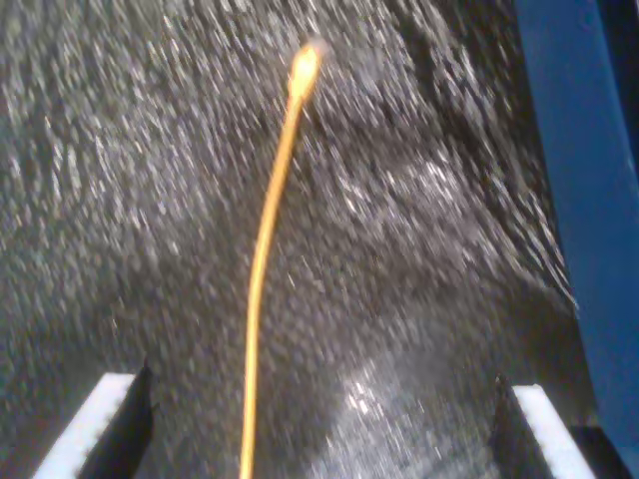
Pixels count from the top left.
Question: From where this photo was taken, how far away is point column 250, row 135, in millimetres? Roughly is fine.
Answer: 360 millimeters from the camera.

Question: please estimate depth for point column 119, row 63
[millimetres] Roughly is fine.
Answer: Depth: 356 millimeters.

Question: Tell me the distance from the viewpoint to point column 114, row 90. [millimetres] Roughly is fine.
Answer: Estimated at 355 millimeters.

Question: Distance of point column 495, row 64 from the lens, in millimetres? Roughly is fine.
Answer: About 368 millimeters from the camera.

